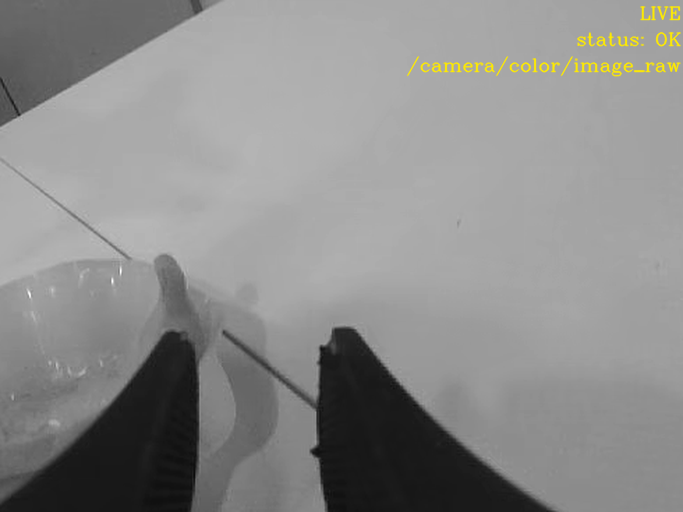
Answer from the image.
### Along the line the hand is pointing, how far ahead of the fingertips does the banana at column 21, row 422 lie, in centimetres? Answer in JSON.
{"value_cm": 20.5}

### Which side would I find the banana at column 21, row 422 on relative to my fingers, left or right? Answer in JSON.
{"value": "left"}

